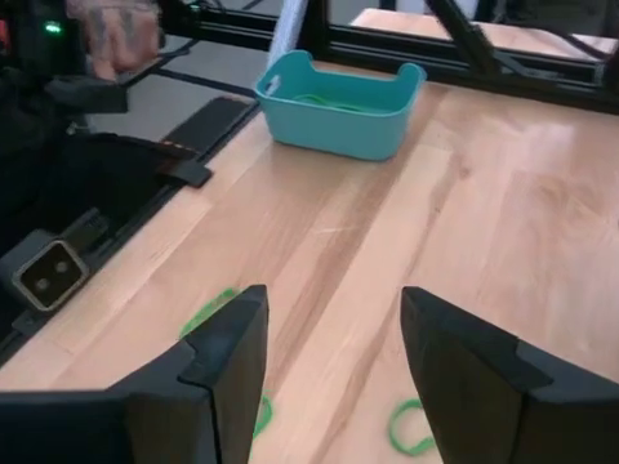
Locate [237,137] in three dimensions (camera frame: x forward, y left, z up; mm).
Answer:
(454, 79, 104)

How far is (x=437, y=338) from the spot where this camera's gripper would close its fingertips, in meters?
0.03

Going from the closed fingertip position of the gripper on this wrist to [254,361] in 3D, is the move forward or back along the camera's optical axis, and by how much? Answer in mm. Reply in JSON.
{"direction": "back", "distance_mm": 21}

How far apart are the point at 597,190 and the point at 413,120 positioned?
0.610ft

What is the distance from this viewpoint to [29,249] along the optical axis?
28.8 cm

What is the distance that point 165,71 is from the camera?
88.86 inches

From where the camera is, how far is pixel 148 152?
447 millimetres

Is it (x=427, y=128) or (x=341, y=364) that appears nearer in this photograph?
(x=341, y=364)

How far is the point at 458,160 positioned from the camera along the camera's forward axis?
41.1 cm

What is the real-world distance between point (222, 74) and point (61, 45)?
6.727ft

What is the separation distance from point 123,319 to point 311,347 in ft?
0.47

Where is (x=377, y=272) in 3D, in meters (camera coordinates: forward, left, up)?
(0.325, -0.052, -0.031)

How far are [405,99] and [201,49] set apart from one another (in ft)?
7.57

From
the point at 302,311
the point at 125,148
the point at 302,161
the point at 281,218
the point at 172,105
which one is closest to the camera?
the point at 302,311

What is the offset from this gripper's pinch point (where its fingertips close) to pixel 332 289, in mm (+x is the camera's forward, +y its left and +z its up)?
(207, -10, -24)

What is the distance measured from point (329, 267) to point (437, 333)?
0.25 m

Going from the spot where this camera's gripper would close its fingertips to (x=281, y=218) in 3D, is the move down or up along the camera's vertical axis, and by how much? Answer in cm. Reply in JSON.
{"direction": "up", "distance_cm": 3.1}

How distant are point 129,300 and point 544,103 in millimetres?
473

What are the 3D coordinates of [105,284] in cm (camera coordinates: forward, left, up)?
(32.8, 16.5, -4.2)

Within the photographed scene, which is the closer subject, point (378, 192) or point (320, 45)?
point (378, 192)

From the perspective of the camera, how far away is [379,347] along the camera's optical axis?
0.28 meters

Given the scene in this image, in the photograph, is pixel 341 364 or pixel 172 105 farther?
pixel 172 105

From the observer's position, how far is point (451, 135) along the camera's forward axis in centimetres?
43.9

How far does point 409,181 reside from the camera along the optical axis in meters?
0.39

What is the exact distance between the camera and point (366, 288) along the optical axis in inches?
12.43

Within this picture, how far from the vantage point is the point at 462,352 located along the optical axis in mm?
75

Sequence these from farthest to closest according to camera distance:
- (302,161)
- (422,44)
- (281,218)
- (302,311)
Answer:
(422,44), (302,161), (281,218), (302,311)
